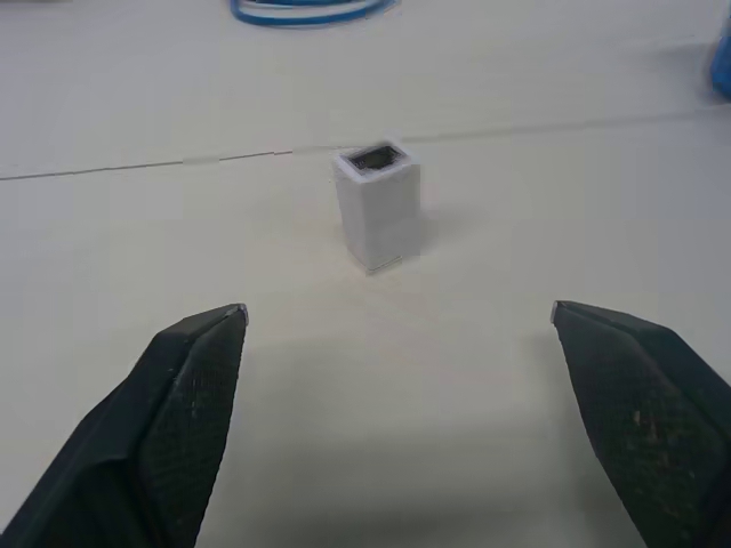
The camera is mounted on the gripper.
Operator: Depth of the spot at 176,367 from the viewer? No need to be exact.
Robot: Around 7 cm
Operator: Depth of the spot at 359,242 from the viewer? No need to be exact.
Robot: Around 14 cm
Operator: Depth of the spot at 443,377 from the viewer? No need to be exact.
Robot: Around 11 cm
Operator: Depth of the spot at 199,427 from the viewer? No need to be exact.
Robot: Around 7 cm
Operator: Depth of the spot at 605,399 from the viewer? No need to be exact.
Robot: Around 8 cm
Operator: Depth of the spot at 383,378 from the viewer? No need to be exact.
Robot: Around 12 cm
